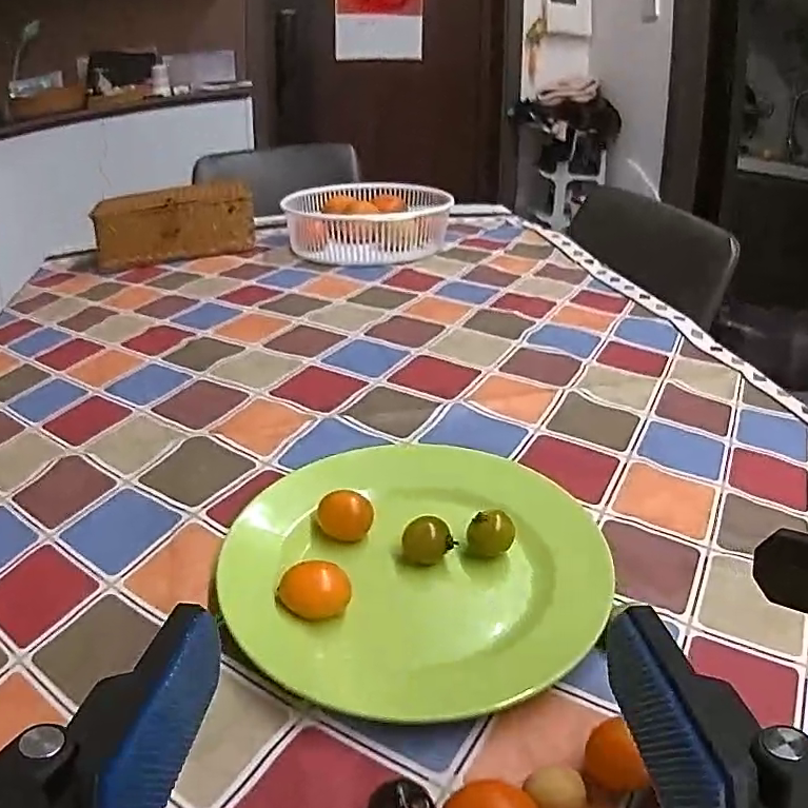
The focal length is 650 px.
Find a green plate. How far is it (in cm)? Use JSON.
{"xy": [452, 639], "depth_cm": 32.6}
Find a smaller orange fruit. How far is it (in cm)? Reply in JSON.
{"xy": [616, 768], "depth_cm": 23.5}
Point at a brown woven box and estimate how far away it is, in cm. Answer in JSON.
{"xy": [183, 221], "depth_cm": 90.4}
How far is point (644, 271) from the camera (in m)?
0.826
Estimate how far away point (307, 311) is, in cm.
72.9
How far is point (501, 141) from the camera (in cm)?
227.4
